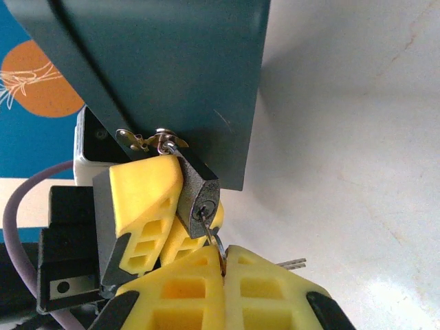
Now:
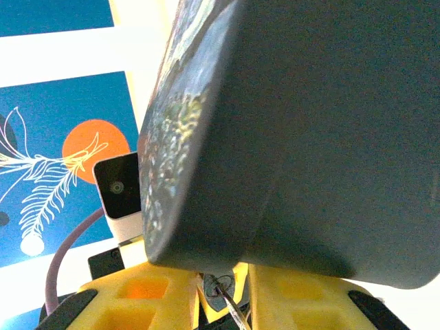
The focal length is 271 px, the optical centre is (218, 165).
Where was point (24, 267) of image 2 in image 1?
out of view
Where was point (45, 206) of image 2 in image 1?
out of view
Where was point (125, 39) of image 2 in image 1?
out of view
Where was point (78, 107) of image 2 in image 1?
hidden
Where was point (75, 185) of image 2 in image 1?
[9, 107]
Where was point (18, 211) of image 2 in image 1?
out of view
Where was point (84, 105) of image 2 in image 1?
hidden
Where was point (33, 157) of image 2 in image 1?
out of view
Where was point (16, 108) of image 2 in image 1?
out of view
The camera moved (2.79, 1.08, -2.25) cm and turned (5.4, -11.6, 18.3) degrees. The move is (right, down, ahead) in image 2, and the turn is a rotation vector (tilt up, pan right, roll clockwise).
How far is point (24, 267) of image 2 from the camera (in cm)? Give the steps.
Match in image 1: out of view, so can't triangulate
Depth by eye ≈ 65.3 cm
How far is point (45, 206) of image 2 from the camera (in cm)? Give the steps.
Match in image 1: out of view, so can't triangulate
Depth by eye ≈ 65.4 cm
